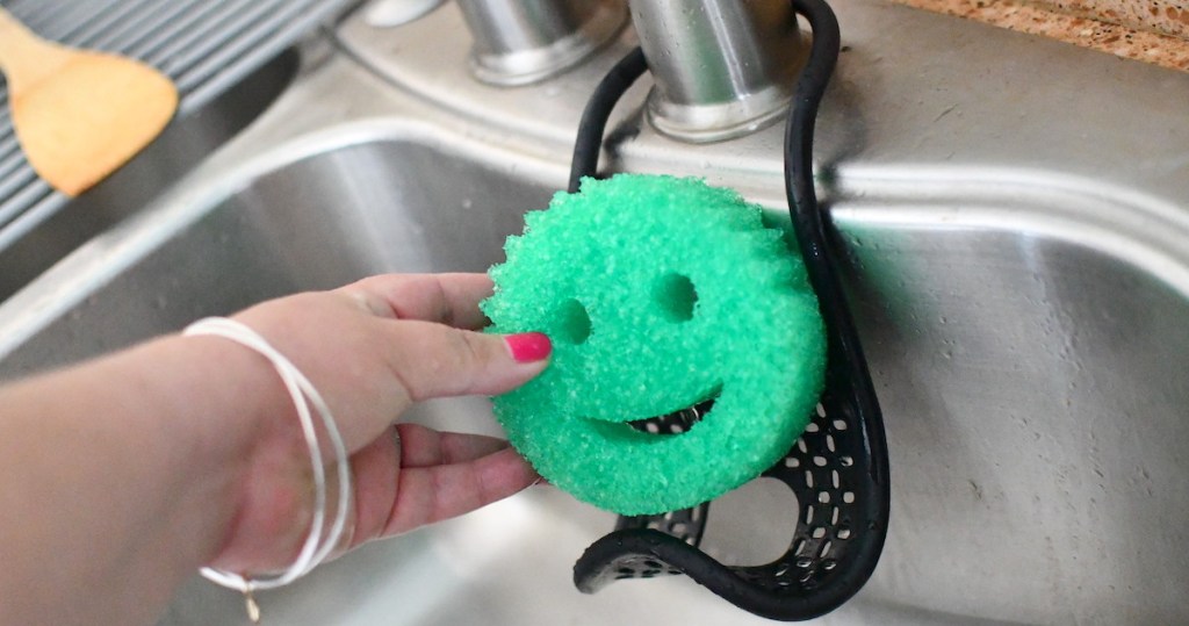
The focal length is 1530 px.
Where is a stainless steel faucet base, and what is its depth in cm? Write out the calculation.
Position in the image: (716, 115)
Endpoints: (649, 122), (787, 108)
Span in pixels = sqrt((787 - 649)**2 + (122 - 108)**2) = 139 px
True span ~ 4.7 cm
Depth = focal length * true span / span in pixels = 1530 * 4.7 / 139 = 51.7 cm
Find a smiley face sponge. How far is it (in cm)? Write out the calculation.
Position in the image: (657, 340)
Endpoints: (614, 177), (698, 502)
Span in pixels = sqrt((698 - 614)**2 + (502 - 177)**2) = 336 px
True span ~ 10.5 cm
Depth = focal length * true span / span in pixels = 1530 * 10.5 / 336 = 47.8 cm
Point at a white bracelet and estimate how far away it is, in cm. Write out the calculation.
Position in the image: (315, 453)
Endpoints: (256, 332), (308, 573)
Span in pixels = sqrt((308 - 256)**2 + (573 - 332)**2) = 247 px
True span ~ 7.3 cm
Depth = focal length * true span / span in pixels = 1530 * 7.3 / 247 = 45.2 cm
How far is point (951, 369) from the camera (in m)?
0.490
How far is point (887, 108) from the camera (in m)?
0.500
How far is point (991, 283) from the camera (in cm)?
46.4
